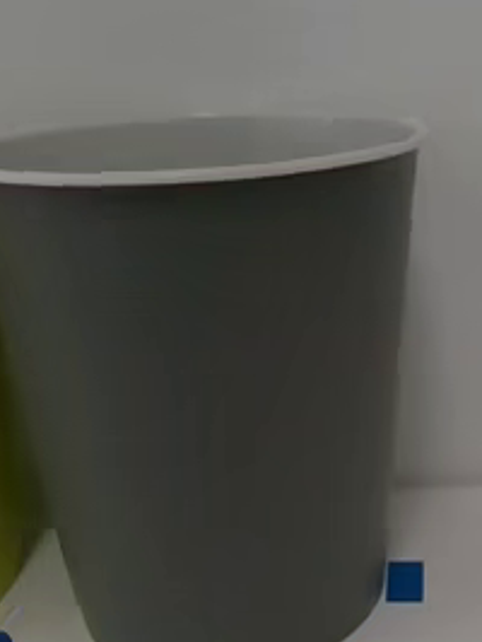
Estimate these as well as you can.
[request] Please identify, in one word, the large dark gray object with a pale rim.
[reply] Bin
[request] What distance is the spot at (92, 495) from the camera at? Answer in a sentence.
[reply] I'd estimate 41cm.
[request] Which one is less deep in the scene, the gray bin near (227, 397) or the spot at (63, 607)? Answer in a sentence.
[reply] The gray bin near (227, 397) is nearer.
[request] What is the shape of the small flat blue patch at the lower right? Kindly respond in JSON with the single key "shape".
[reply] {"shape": "square"}
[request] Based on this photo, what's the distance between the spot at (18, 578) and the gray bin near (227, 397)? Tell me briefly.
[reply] Around 22cm.
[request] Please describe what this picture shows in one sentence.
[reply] The picture shows a large dark gray container with a pale rim standing on a white surface before a plain light wall, with part of a yellow-green object at the left edge and a small blue patch at the lower right.
